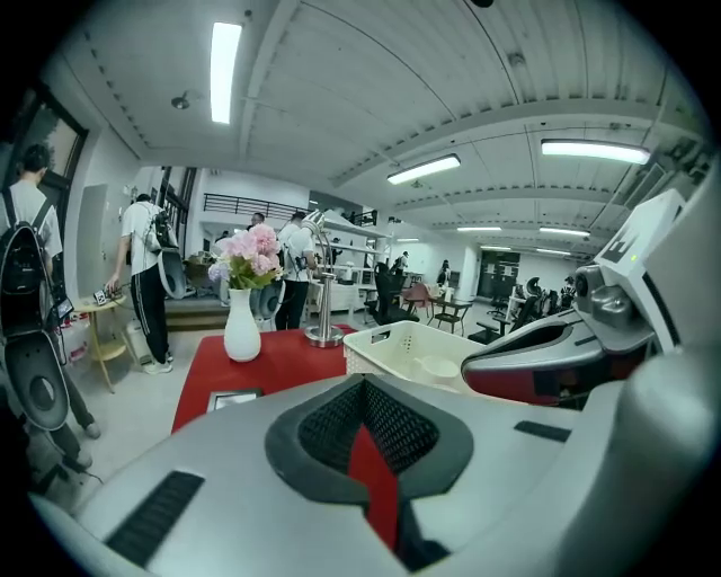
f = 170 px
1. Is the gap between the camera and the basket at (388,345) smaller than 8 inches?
No.
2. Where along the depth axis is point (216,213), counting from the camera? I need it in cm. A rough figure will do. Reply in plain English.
Point (216,213) is at a depth of 388 centimetres.
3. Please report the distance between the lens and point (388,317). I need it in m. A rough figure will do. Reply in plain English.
The camera sees point (388,317) at a depth of 2.11 metres.
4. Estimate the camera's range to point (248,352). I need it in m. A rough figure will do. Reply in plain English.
From the viewpoint of this photo, point (248,352) is 0.40 metres away.
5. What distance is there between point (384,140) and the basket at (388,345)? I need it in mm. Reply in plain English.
The segment joining point (384,140) and the basket at (388,345) has a length of 2707 millimetres.
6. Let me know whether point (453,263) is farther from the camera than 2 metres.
Yes.
